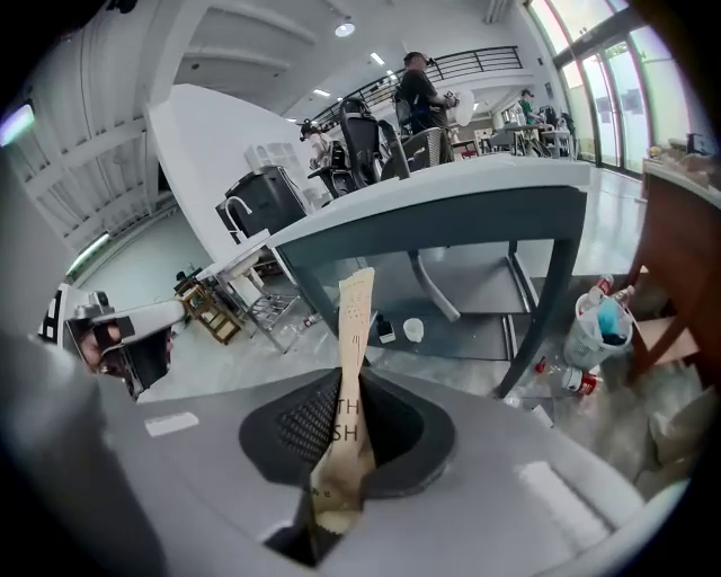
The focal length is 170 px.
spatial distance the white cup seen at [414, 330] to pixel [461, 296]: 264mm.
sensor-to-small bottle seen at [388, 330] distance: 711mm.
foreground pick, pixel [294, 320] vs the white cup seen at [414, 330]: The white cup seen at [414, 330].
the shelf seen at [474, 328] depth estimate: 612mm.
